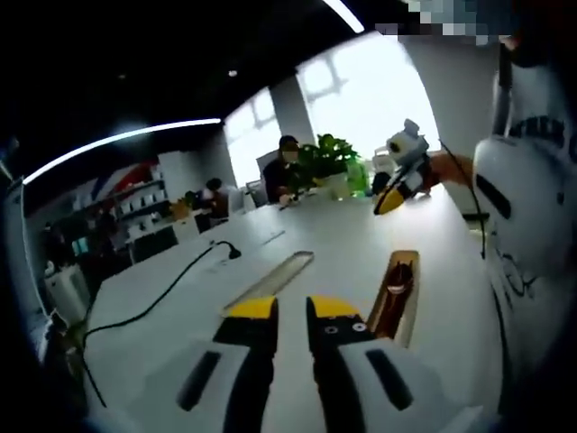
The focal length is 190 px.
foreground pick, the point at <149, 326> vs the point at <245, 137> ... point at <149, 326>
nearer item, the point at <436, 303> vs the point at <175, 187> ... point at <436, 303>
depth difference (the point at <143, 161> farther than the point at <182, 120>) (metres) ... 0.50
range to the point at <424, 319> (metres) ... 0.16
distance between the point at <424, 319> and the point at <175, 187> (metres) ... 5.55
